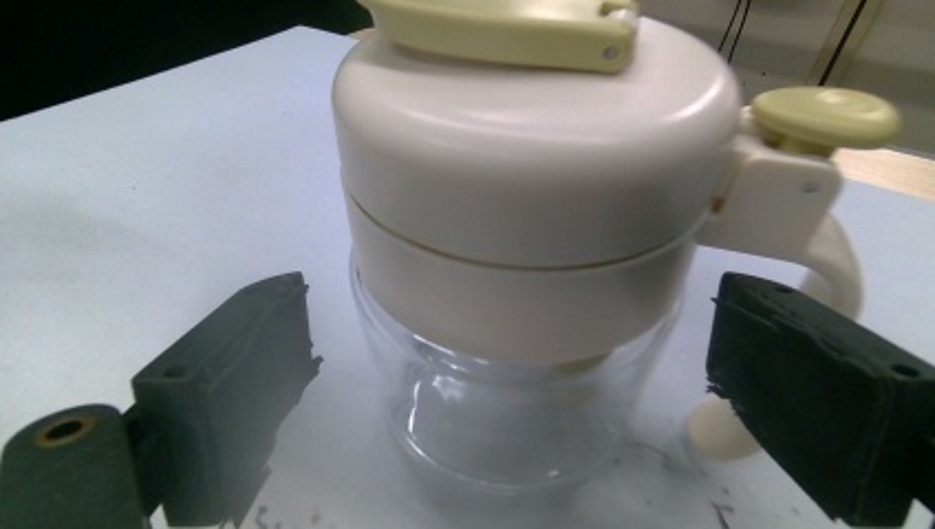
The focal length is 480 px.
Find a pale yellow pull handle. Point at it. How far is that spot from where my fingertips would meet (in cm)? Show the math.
Where the fingertips would meet: at (504, 292), depth ≈ 11.2 cm
Pale yellow pull handle: at (554, 34), depth ≈ 7.7 cm
Forward = object depth - fingertip depth = 7.7 - 11.2 = -3.5 cm
Right of the fingertips ≈ 0.5 cm
Down from the fingertips ≈ -4.3 cm
Distance = √(forward² + right² + down²) = √((-3.5)² + 0.5² + (-4.3)²) = 5.6 cm
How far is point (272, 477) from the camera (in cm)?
14.5
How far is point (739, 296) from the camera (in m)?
0.08
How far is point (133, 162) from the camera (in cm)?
28.7
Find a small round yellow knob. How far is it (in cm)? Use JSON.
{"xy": [812, 117], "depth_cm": 7.8}
